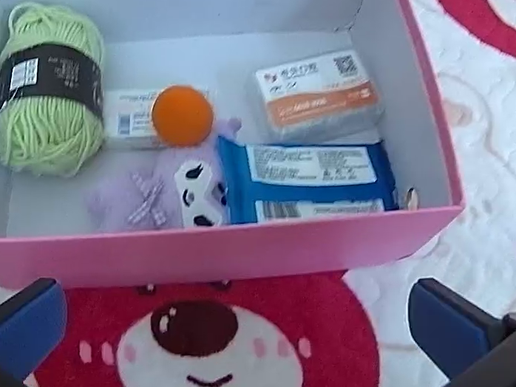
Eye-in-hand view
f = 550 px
Prompt: Turn the picture a quarter turn counterclockwise: would the blue wipes pack be above or below the purple plush toy? Return JSON.
Response: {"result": "above"}

Prompt: Which direction should the green yarn ball at column 49, row 94 be nudged, right or left, to bring it sideways toward the purple plush toy in the picture? Return JSON.
Response: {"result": "right"}

Prompt: Which is nearer the left edge of the frame, the green yarn ball at column 49, row 94 or the orange ball at column 182, row 117? Return JSON.
Response: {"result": "the green yarn ball"}

Prompt: Compared with the orange ball at column 182, row 117, does the purple plush toy have more room between it and the photo's top edge? Return JSON.
Response: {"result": "yes"}

